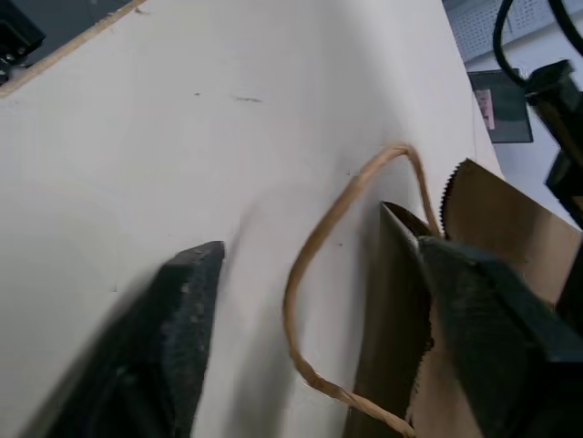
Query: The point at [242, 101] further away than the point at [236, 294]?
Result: Yes
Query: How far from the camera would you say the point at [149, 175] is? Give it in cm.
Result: 9.4 cm
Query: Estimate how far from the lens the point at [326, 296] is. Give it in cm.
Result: 14.4 cm
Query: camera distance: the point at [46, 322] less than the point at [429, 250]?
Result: Yes
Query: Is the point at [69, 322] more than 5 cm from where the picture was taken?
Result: Yes
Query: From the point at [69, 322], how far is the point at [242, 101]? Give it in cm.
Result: 8.9 cm
